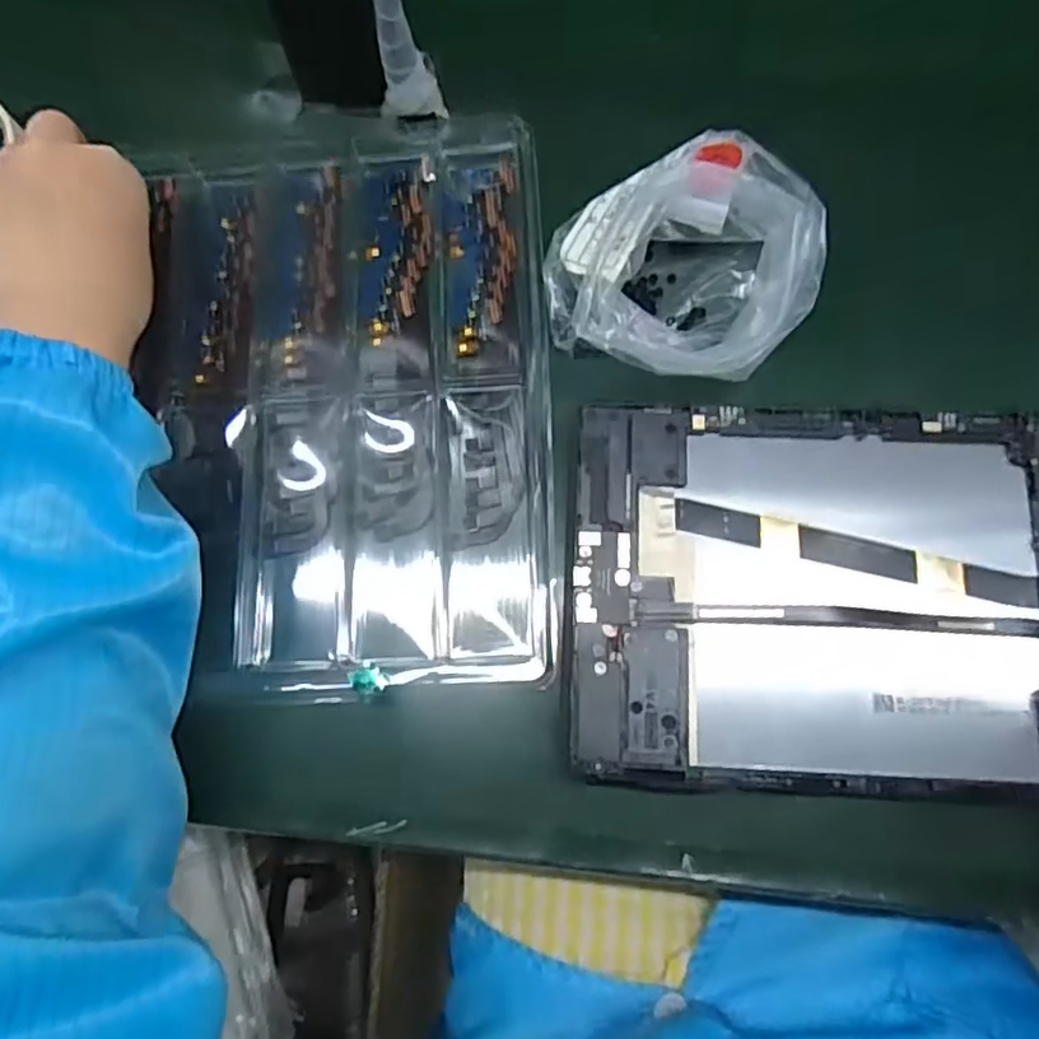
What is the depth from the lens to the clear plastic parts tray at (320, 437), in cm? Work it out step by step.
Edges: (335, 115), (335, 692)
Real size across the view ≈ 26.7 cm
Apparent size = 692 − 115 = 577 px
Focal length ≈ 740 px
Distance from the camera = focal length × real size ÷ apparent size = 740 × 26.7 ÷ 577 = 34.2 cm
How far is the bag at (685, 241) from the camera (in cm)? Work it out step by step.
Edges: (545, 255), (826, 255)
Real size across the view ≈ 12.5 cm
Apparent size = 826 − 545 = 281 px
Distance from the camera = focal length × real size ÷ apparent size = 740 × 12.5 ÷ 281 = 32.9 cm
